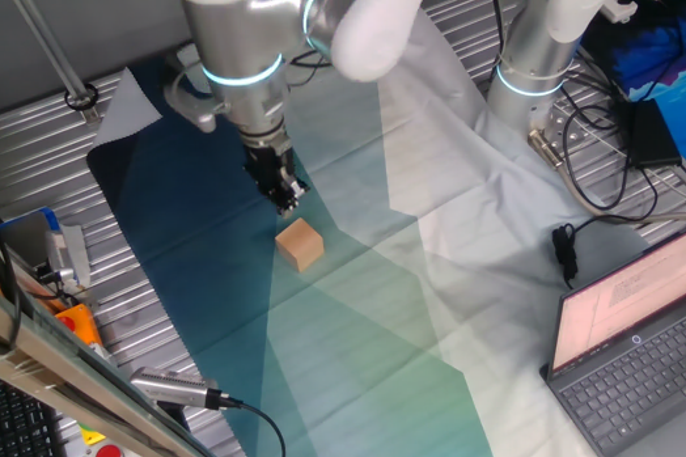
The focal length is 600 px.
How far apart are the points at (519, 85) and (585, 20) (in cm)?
16.0
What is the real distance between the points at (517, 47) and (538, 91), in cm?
9.9
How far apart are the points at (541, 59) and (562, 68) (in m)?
0.06
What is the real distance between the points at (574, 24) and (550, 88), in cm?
15.3
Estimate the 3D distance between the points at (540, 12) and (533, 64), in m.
0.11
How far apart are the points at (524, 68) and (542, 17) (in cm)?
11.3
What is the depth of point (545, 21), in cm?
93.6
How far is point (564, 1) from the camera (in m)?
0.88
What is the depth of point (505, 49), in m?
1.05
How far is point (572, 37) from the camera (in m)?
0.98
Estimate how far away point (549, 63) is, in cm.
101.4
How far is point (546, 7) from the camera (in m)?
0.91
